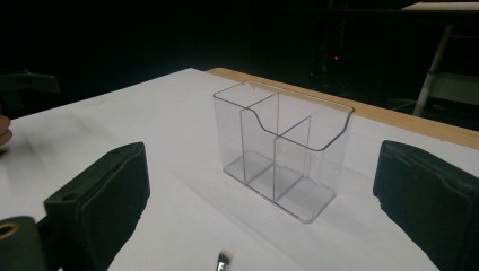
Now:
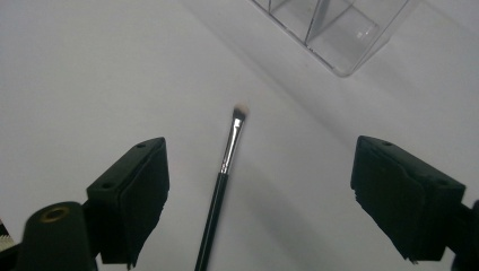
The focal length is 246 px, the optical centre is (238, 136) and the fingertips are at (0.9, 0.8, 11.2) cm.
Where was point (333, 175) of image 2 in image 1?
out of view
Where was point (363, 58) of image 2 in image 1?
[320, 208]
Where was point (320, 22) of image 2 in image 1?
[280, 184]
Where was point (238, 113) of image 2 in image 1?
[223, 257]
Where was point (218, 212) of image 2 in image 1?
out of view
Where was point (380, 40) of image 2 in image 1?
[329, 195]
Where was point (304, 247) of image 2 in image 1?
out of view
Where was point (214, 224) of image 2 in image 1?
out of view
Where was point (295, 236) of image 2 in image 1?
out of view
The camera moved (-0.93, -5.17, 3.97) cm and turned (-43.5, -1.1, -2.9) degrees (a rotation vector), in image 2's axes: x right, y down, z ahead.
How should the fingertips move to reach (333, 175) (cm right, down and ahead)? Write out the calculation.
In image 1: out of view, so can't triangulate
Depth by eye ≈ 17.2 cm
Right of the camera = (x - centre x) * depth / focal length = (333 - 238) * 17.2 / 246 = 6.6 cm
Down from the camera = (y - centre y) * depth / focal length = (175 - 136) * 17.2 / 246 = 2.7 cm
Offset = (right, down, depth) - fingertips = (6.6, 2.7, 17.2) - (0.9, 0.8, 11.2) = (5.7, 1.9, 6.0) cm
Between the fingers? no
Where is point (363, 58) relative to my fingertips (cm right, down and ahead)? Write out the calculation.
In image 1: (320, 208)
Lens distortion: small
With the camera's turn undone = (320, 208) rotated by (43.5, 1.1, 2.9) degrees = (333, 14)
Disparity in y = 14 - 58 = -44 px
Pixels from centre = 14 - 136 = -122 px
Depth = (focal length * move down - pixels from centre * move ahead) / disparity = (246 * (-5.17) - (-122) * 3.97) / (-44) = (-1271.82 - (-484.34)) / (-44) = -787.48 / (-44) = 17.9 cm
Right of the camera = (x - centre x) * depth / focal length = (363 - 238) * 17.9 / 246 = 9.1 cm
Down from the camera = (y - centre y) * depth / focal length = (58 - 136) * 17.9 / 246 = -5.7 cm
Offset = (right, down, depth) - fingertips = (9.1, -5.7, 17.9) - (0.9, 0.8, 11.2) = (8.2, -6.5, 6.7) cm
Between the fingers? no
